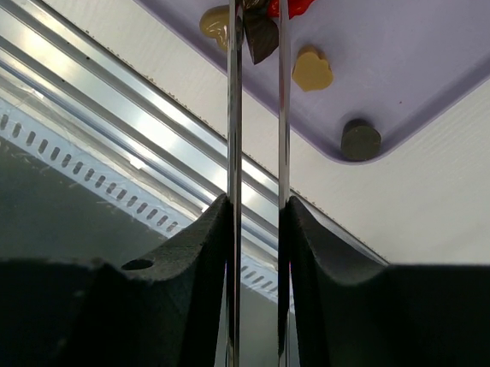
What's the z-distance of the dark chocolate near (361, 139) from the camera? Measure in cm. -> About 23.5cm from the camera.
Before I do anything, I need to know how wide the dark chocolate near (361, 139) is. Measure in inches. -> I'd say 1.1in.
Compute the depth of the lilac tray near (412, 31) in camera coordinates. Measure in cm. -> It's 20.5cm away.
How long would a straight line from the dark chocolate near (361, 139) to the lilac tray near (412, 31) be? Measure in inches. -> That's roughly 3.0in.
